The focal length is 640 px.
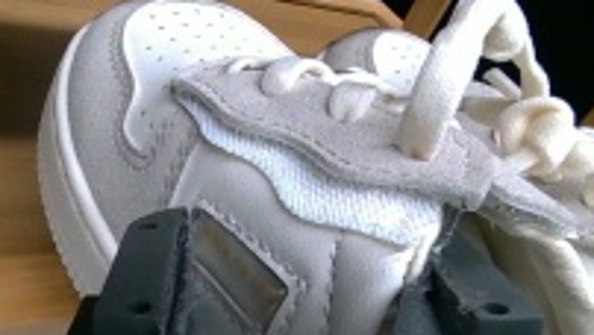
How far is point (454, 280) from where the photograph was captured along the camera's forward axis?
0.083 m

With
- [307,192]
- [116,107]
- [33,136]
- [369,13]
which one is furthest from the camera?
[369,13]

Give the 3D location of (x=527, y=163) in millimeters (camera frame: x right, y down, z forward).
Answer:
(49, -1, 143)

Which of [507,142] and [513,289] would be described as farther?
[507,142]

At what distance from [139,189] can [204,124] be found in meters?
0.019

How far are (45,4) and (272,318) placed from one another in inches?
8.82

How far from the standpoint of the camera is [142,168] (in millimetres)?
117

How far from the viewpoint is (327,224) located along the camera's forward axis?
0.092m

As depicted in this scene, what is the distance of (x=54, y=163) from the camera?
0.427 feet

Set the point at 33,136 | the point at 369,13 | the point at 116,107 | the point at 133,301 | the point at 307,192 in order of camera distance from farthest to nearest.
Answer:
the point at 369,13 → the point at 33,136 → the point at 116,107 → the point at 307,192 → the point at 133,301

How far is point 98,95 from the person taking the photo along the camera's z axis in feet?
0.430

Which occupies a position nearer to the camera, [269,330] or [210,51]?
[269,330]

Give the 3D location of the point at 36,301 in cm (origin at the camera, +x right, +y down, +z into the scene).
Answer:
(-6.3, 3.2, 14.7)

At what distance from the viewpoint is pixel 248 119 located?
101mm

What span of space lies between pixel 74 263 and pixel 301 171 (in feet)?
0.191

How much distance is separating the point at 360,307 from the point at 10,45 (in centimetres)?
19.7

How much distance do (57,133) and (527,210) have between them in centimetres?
9.2

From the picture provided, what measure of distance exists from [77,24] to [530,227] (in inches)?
8.54

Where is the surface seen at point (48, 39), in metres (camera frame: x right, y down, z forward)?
(-0.097, -0.050, 0.247)

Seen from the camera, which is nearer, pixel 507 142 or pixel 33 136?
pixel 507 142

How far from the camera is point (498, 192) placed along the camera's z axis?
103mm

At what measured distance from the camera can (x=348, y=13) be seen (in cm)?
42.1

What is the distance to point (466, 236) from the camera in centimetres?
9.8
